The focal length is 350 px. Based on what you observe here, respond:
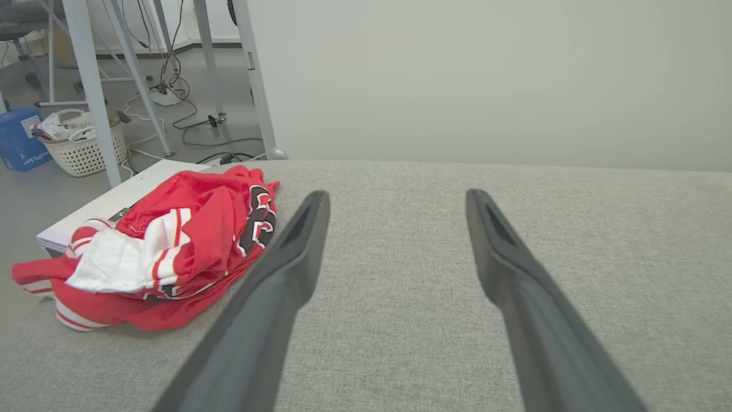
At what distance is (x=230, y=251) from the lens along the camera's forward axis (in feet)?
0.937

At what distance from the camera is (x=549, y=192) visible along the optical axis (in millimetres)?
384

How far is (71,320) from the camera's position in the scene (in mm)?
275

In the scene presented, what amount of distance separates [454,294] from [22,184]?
5.259 feet

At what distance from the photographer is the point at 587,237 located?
31.6 centimetres

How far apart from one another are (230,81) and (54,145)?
1.123m

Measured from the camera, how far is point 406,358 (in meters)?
0.240

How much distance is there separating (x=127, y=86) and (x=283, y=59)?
202.1cm

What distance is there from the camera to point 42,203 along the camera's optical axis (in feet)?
3.659

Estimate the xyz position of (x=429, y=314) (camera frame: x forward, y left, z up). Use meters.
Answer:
(0.263, -0.048, -0.081)

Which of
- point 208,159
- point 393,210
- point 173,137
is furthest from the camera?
point 173,137

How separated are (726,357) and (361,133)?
1.995ft

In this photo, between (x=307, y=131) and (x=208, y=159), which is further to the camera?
(x=208, y=159)

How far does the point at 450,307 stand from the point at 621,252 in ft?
0.560

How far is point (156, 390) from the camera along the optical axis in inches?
9.33

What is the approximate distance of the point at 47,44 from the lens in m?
1.931

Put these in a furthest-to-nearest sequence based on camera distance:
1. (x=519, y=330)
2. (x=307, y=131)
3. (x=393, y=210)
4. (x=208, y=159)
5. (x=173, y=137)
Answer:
1. (x=173, y=137)
2. (x=208, y=159)
3. (x=307, y=131)
4. (x=393, y=210)
5. (x=519, y=330)

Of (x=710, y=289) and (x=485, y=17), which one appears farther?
(x=485, y=17)

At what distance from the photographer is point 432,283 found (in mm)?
285

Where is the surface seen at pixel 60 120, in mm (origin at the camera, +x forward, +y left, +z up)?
(1290, 1150, 321)

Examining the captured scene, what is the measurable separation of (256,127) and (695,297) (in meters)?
1.558

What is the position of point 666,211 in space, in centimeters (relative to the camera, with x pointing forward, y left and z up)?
(34.2, -31.8, -0.7)

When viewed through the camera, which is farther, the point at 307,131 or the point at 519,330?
the point at 307,131
